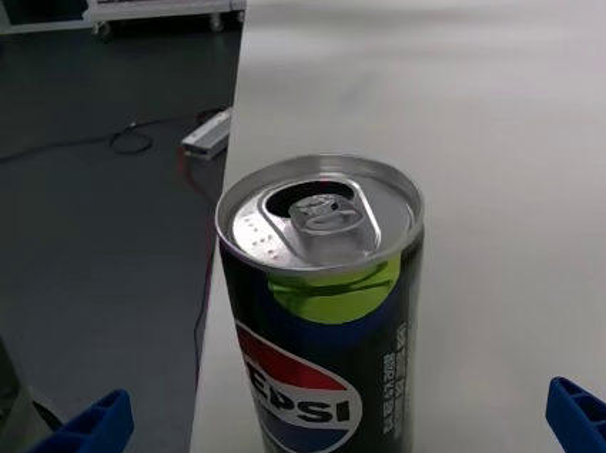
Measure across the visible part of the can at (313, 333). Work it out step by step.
Actual size ≈ 4.6 cm
Edge pixels: (235, 333), (412, 333)
Apparent size = 412 − 235 = 177 px
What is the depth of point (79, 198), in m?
1.828
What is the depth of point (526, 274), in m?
0.269
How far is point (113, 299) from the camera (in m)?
1.422
